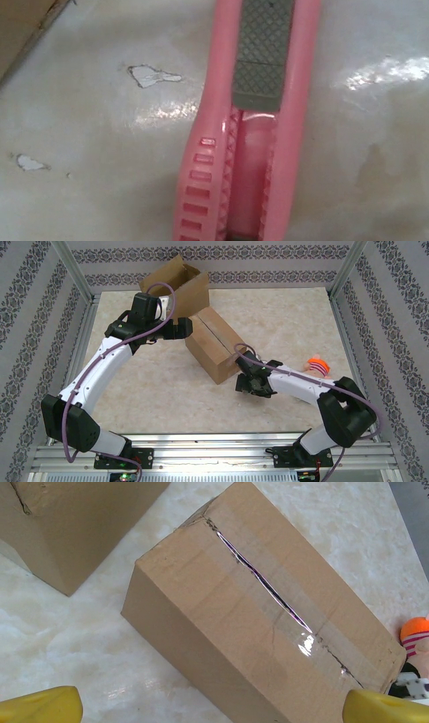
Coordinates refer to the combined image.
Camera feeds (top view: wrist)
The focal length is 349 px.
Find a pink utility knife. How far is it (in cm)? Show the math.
Pixel: (246, 105)
Endpoints: (201, 105), (303, 121)
Span in the image = √((303 − 201)² + (121 − 105)²) = 103 px
Real span ≈ 3.0 cm
Distance from the camera = focal length × real span ÷ span in the image = 349 × 3.0 ÷ 103 = 10.2 cm
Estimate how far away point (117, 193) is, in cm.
11.7
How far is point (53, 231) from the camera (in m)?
0.121
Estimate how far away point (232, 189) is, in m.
0.109
